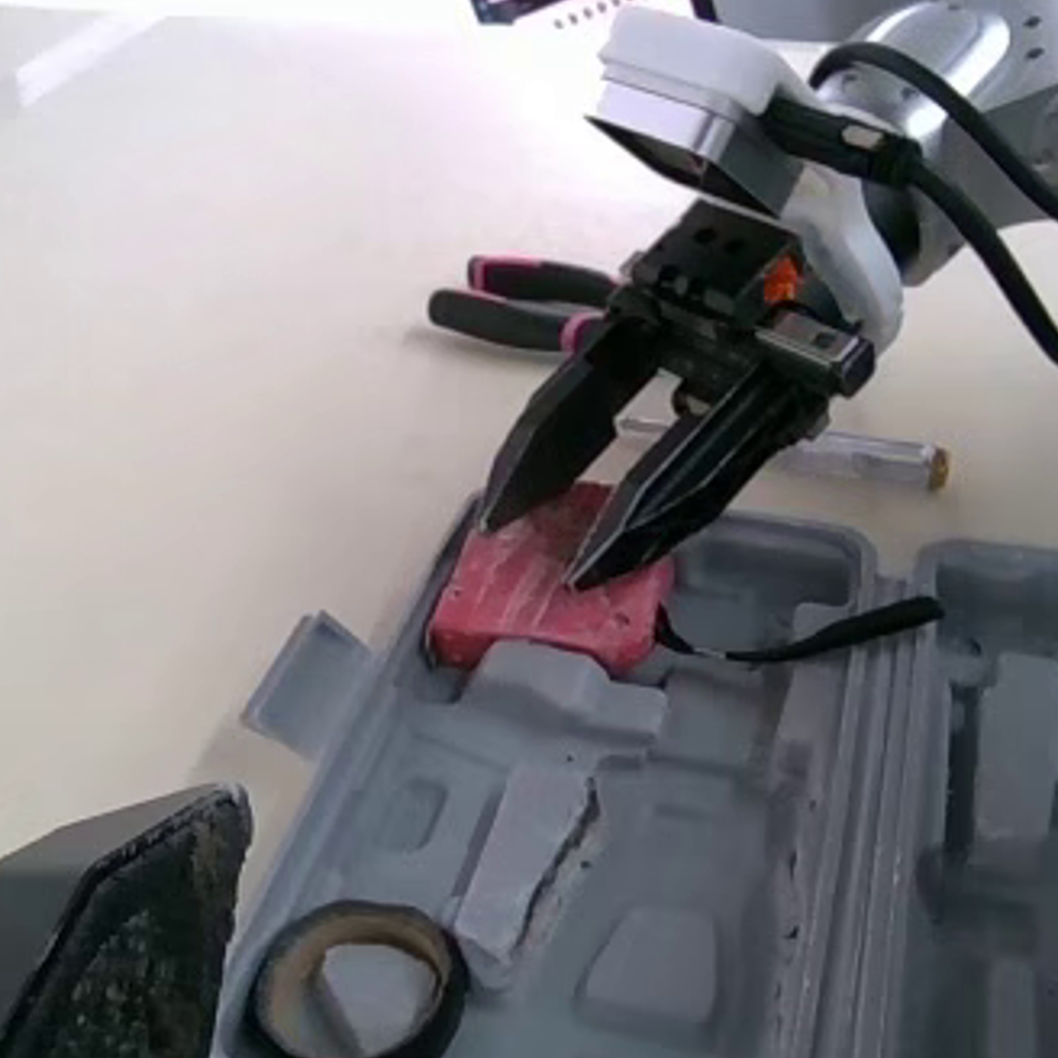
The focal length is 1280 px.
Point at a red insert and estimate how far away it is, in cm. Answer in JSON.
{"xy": [504, 591], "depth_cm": 33.5}
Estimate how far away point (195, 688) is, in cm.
33.1
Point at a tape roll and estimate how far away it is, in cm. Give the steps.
Pixel: (288, 978)
Edges: (249, 995), (466, 995)
Size in pixels = 466 - 249 = 217 px
Physical size: about 4.3 cm
Depth = focal length * physical size / size in pixels = 1280 * 4.3 / 217 = 25.4 cm
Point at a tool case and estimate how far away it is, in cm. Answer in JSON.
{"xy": [827, 904], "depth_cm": 25.2}
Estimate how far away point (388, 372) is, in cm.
44.5
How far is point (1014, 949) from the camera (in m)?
0.258
